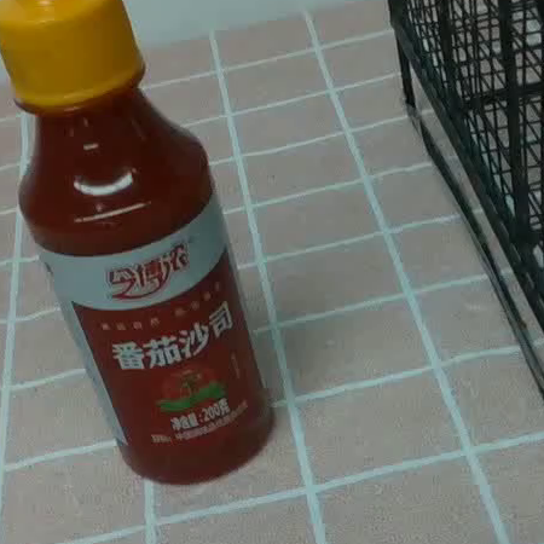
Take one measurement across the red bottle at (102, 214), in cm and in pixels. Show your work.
Real size ≈ 4.7 cm
Endpoints: (32, 234), (211, 183)
Size in pixels = √((211 − 32)² + (234 − 183)²) = 186 px
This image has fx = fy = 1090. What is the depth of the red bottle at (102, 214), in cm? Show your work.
Depth = focal length × real size ÷ size in pixels = 1090 × 4.7 ÷ 186 = 27.5 cm
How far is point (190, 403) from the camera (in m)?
0.308
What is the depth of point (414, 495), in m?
0.313
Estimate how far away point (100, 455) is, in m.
0.349
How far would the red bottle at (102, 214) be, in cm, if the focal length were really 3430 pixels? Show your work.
Depth = focal length × real size ÷ size in pixels = 3430 × 4.7 ÷ 186 = 86.7 cm
